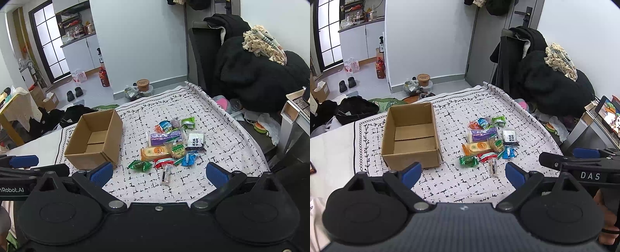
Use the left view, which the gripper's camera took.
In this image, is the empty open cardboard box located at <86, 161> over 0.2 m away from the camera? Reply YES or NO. YES
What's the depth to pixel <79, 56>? 2.10 m
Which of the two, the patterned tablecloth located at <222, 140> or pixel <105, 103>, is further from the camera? pixel <105, 103>
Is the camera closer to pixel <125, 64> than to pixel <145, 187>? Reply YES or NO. NO
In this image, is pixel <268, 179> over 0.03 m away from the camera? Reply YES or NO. YES
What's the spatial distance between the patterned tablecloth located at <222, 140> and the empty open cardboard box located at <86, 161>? 0.44 m
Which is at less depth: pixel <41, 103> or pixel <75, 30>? pixel <41, 103>
